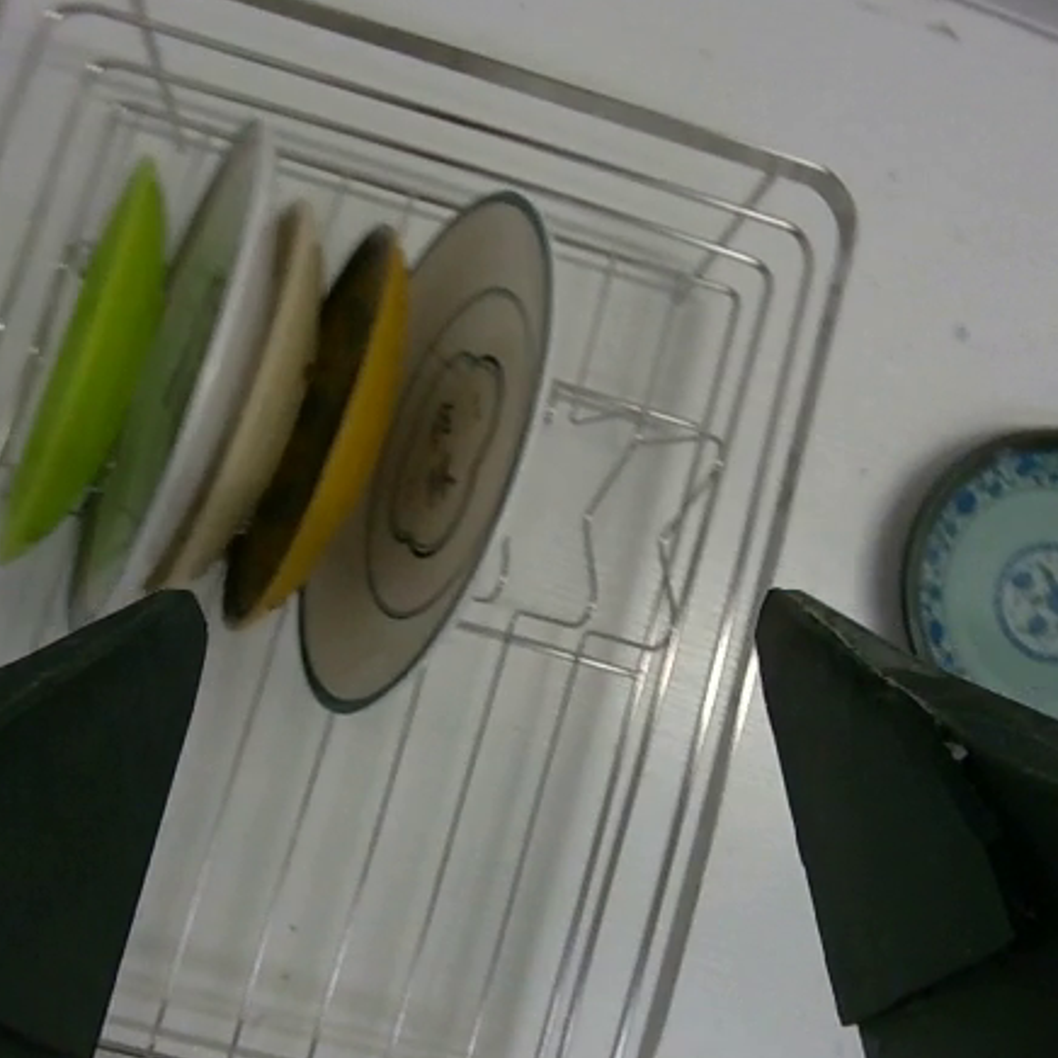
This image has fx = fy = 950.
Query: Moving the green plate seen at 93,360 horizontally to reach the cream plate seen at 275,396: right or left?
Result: right
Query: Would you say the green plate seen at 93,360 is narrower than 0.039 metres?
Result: yes
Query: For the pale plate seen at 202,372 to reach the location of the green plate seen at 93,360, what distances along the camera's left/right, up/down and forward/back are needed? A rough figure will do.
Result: left: 0.04 metres, up: 0.01 metres, forward: 0.03 metres
